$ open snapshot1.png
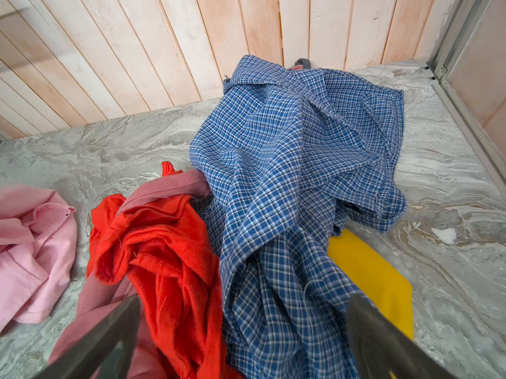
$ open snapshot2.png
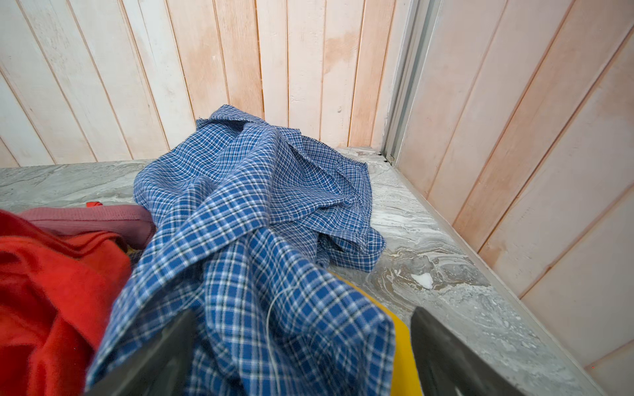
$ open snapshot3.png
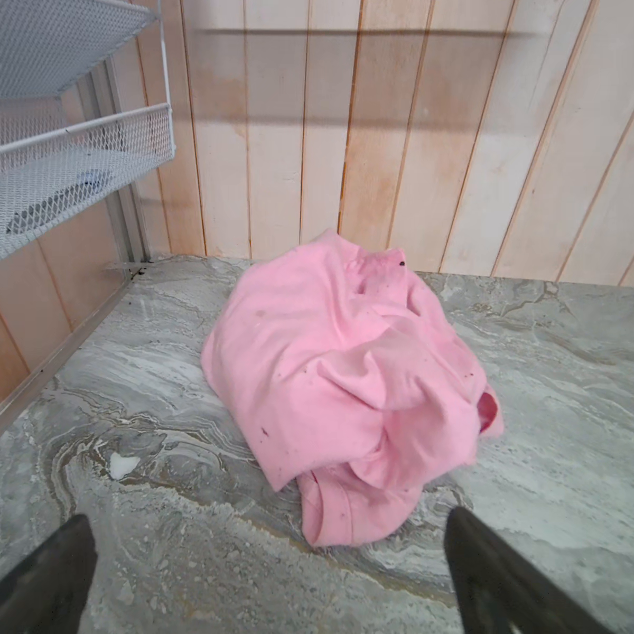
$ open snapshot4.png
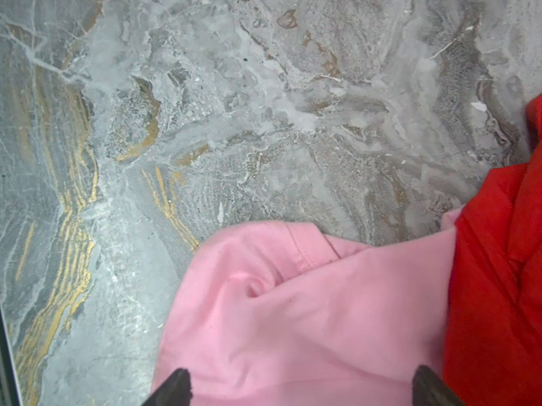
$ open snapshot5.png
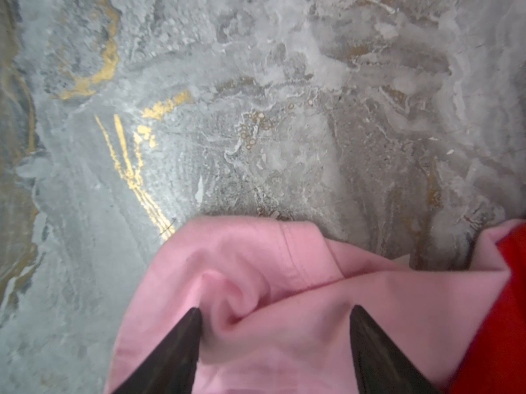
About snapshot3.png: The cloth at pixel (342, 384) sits 5.0 inches from the gripper's fingertips.
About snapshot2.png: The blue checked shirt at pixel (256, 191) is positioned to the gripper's left.
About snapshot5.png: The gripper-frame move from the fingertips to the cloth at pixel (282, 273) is 0.2 inches right, 0.5 inches up and 0.5 inches forward.
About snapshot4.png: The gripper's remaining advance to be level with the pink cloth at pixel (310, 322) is 2.4 inches.
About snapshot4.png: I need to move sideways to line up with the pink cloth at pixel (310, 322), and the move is 0.3 inches right.
